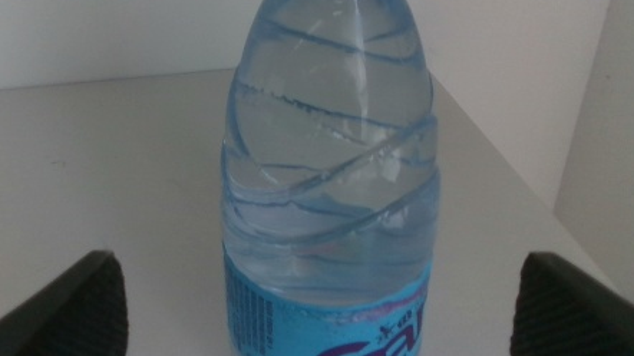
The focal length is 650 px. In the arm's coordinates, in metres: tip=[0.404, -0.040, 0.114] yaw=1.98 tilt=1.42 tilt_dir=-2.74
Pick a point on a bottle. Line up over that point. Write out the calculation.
Bottle: at (330, 201)
Where the gripper would land: below the picture
Error right in the picture ≈ 0.006 m
Error up in the picture ≈ 0.053 m
Picture right, in the arm's axes = (cos(yaw), sin(yaw)) = (cos(1.98), sin(1.98)) = (-0.398, 0.917)
Picture up, in the arm's axes = (-sin(yaw), cos(yaw)) = (-0.917, -0.398)
Move = error right * picture right + error up * picture up = 0.006 * (-0.398, 0.917) + 0.053 * (-0.917, -0.398) = (-0.051, -0.016) m
Goal = tip + move = (0.404, -0.040) + (-0.051, -0.016) = (0.353, -0.056) m
Distance to move = sqrt((-0.051)^2 + (-0.016)^2) = 0.053 m
Lined up to begin with (within 0.02 m)? 0.053 >= 0.02, so no
